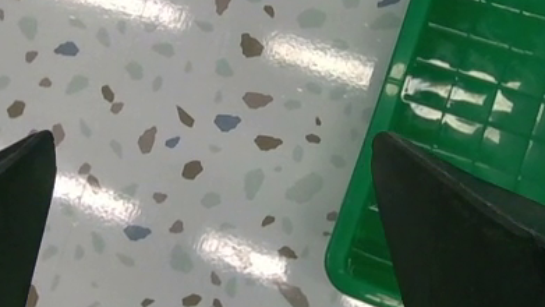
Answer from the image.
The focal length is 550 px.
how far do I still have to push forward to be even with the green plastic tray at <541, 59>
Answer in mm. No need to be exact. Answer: 158 mm.
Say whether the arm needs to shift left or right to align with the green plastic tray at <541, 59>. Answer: Right.
